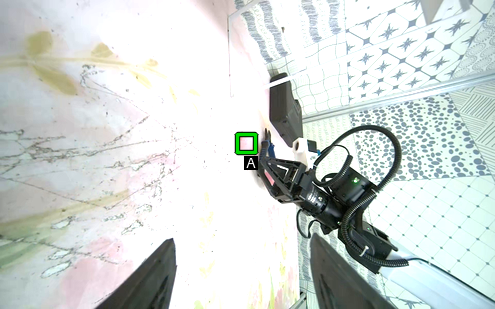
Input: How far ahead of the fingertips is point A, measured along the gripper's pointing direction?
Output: 11.3 in
